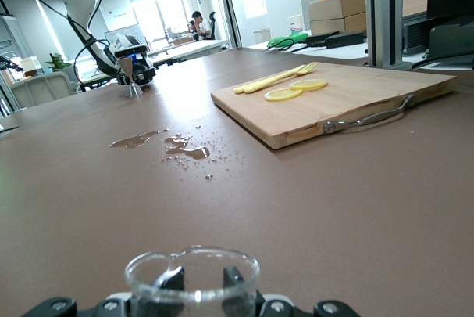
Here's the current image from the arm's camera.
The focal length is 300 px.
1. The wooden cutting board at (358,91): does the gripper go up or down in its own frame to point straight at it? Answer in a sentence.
In gripper coordinates, the vertical direction toward the wooden cutting board at (358,91) is up.
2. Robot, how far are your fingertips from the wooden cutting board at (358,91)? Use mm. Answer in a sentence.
From the fingertips, the distance to the wooden cutting board comes to 330 millimeters.
